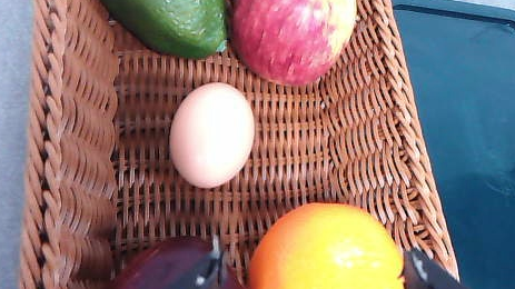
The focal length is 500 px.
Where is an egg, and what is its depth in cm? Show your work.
Position in the image: (214, 135)
Edge pixels: (212, 82), (212, 188)
Span in pixels = 188 - 82 = 106 px
Actual span ≈ 5.7 cm
Depth = focal length * actual span / span in pixels = 500 * 5.7 / 106 = 26.9 cm
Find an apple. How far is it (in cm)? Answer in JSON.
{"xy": [293, 15], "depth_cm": 26.9}
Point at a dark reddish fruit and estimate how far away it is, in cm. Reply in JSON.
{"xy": [167, 263], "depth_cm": 20.8}
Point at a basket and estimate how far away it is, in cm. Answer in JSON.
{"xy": [66, 145], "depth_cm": 21.9}
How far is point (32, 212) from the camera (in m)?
0.199
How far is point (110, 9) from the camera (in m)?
0.283
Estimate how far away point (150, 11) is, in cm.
26.7
